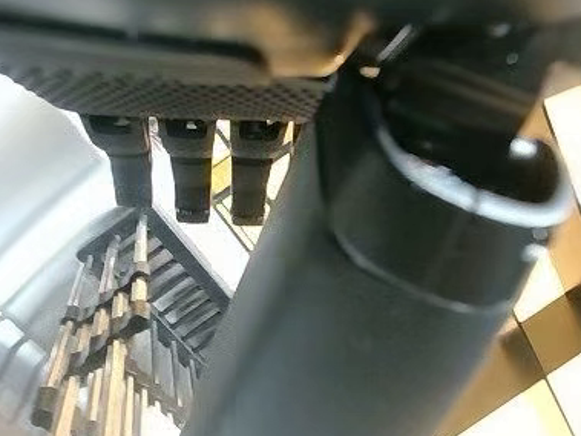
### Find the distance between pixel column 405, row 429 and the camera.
6.6 cm.

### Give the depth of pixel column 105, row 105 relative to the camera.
7.5 cm.

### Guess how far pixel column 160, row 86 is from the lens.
6.8 cm.

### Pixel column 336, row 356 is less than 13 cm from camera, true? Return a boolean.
True

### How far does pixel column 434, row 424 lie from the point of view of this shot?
6.8 cm.

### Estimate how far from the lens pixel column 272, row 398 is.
6.6 cm.

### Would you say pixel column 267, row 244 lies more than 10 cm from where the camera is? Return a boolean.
False

